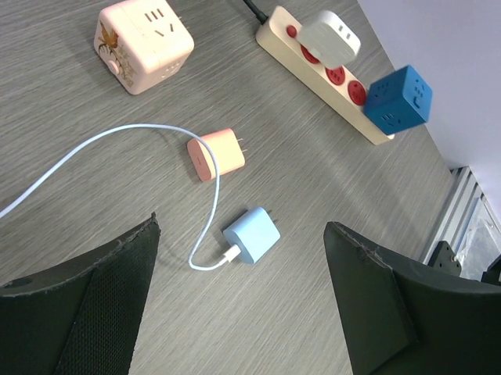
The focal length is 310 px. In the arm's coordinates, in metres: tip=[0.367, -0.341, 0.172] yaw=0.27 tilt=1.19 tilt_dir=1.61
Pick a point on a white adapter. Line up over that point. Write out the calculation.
White adapter: pixel (324, 35)
Going straight down, the gripper lands at: (158, 246)
Offset right in the picture: about 0.147 m
Offset up in the picture: about 0.236 m
Picture right, in the arm's axes = (cos(yaw), sin(yaw)) = (cos(0.27), sin(0.27)) = (0.964, 0.267)
Picture up, in the arm's axes = (-sin(yaw), cos(yaw)) = (-0.267, 0.964)
Move = offset right * picture right + offset up * picture up = 0.147 * (0.964, 0.267) + 0.236 * (-0.267, 0.964) = (0.079, 0.267) m
New position = tip + move = (0.367, -0.341) + (0.079, 0.267) = (0.446, -0.074) m
Length of the move = sqrt(0.079^2 + 0.267^2) = 0.278 m
Lined up already (within 0.02 m)? 0.278 >= 0.02, so no
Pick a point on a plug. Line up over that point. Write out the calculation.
Plug: pixel (143, 43)
Going straight down, the gripper lands at: (158, 246)
Offset right in the picture: about -0.041 m
Offset up in the picture: about 0.153 m
Picture right, in the arm's axes = (cos(yaw), sin(yaw)) = (cos(0.27), sin(0.27)) = (0.964, 0.267)
Picture up, in the arm's axes = (-sin(yaw), cos(yaw)) = (-0.267, 0.964)
Move = offset right * picture right + offset up * picture up = -0.041 * (0.964, 0.267) + 0.153 * (-0.267, 0.964) = (-0.080, 0.137) m
New position = tip + move = (0.367, -0.341) + (-0.080, 0.137) = (0.287, -0.204) m
Length of the move = sqrt((-0.080)^2 + 0.137^2) = 0.159 m
Lined up already (within 0.02 m)? 0.159 >= 0.02, so no
